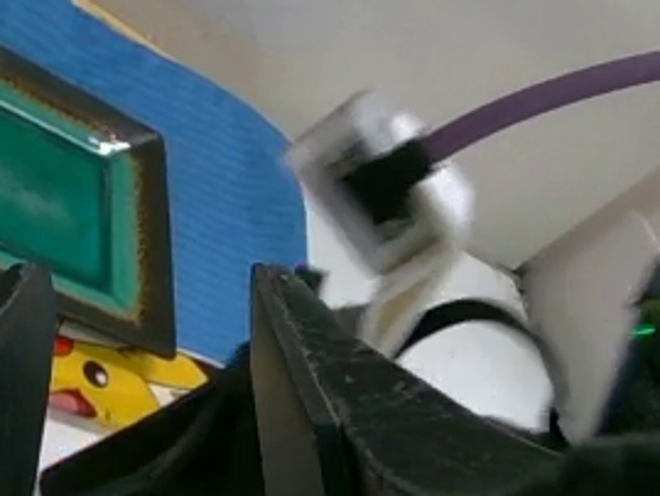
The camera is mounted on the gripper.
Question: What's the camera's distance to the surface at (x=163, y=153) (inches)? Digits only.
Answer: 28.3

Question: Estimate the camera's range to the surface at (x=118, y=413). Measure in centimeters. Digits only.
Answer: 57.2

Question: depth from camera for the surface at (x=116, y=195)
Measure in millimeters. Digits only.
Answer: 674

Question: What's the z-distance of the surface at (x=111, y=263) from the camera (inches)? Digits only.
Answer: 24.9

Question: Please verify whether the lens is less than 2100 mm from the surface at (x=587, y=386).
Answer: yep

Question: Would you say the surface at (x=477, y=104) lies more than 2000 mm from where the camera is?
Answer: nope

